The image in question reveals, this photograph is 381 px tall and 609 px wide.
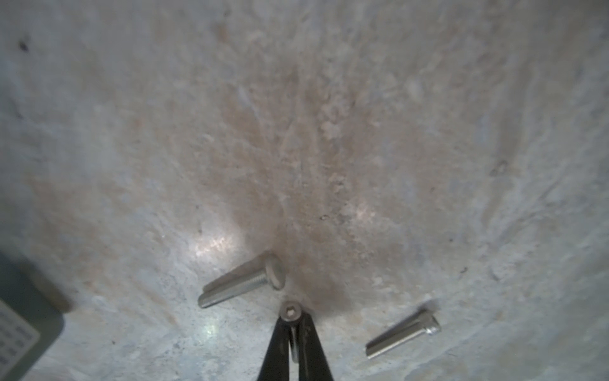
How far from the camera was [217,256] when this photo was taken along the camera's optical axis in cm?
8.0

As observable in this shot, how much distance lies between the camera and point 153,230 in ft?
0.246

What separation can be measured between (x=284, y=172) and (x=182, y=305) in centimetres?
7.1

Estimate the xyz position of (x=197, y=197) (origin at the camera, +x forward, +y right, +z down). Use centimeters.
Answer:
(6.9, -3.2, -0.2)

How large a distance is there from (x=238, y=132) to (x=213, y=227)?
32mm

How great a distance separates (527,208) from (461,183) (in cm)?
2.7

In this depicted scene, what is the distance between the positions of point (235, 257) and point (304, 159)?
0.043 m

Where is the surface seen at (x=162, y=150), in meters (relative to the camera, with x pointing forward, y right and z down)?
(0.063, -0.039, -0.015)

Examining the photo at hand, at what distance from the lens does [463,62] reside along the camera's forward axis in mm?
54

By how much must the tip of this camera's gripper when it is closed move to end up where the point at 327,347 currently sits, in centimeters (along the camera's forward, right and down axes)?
(0.9, 1.7, 1.4)

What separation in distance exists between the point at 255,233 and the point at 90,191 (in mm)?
54

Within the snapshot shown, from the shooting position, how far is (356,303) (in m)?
0.090

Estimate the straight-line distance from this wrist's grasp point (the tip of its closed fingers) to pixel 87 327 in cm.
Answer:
9.3

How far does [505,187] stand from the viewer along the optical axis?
0.068 m

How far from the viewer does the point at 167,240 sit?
3.01 inches

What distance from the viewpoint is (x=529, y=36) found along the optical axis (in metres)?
0.052

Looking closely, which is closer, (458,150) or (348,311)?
(458,150)

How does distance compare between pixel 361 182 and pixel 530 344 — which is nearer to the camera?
pixel 361 182

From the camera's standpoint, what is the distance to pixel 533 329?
3.85 inches

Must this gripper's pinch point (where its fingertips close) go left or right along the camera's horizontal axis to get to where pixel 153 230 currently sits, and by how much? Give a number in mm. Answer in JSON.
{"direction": "left", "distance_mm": 48}

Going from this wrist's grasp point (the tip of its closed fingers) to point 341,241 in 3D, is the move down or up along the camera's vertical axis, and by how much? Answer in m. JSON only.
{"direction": "up", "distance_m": 0.038}

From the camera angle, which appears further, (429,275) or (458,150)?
(429,275)

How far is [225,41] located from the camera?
5.2cm

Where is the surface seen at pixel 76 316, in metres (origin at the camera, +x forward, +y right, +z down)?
(0.093, -0.096, 0.046)

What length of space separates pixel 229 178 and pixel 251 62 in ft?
0.101

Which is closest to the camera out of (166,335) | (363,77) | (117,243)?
(363,77)

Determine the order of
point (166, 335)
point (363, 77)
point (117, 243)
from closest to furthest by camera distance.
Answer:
1. point (363, 77)
2. point (117, 243)
3. point (166, 335)
